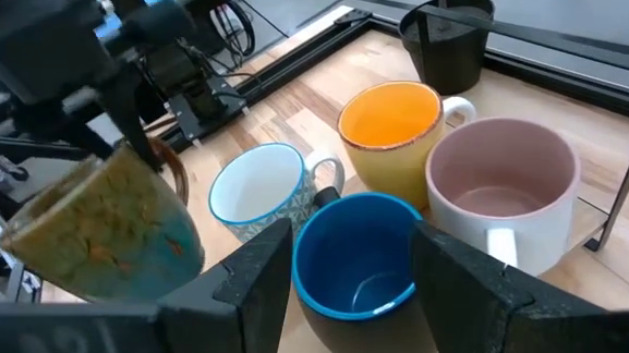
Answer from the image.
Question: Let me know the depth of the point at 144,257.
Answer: ~0.245m

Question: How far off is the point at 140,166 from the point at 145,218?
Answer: ~0.037m

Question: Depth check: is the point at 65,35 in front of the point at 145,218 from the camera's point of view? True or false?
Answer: True

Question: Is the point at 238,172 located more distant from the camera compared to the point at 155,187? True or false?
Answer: True

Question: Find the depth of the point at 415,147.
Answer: ~0.275m

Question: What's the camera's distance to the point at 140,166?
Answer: ~0.250m

